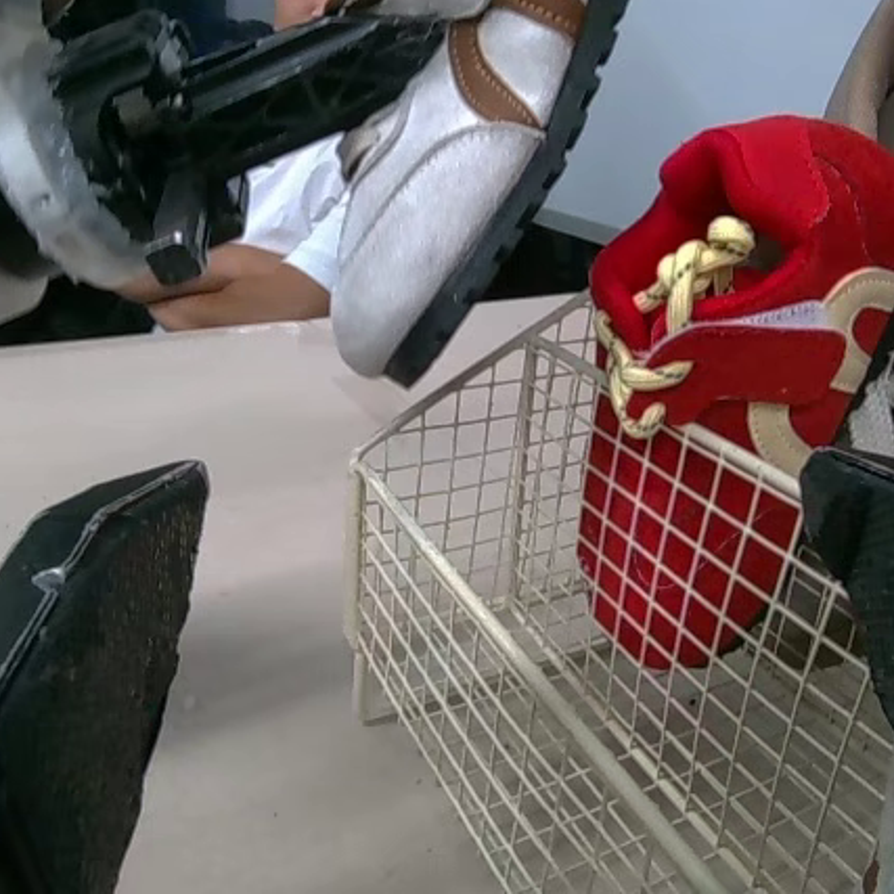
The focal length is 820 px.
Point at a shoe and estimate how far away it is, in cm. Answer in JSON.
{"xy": [727, 348], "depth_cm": 19.1}
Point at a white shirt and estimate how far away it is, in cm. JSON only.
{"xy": [296, 193], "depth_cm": 94.0}
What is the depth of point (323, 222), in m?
0.923
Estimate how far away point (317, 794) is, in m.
0.268
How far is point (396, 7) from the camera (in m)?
0.219
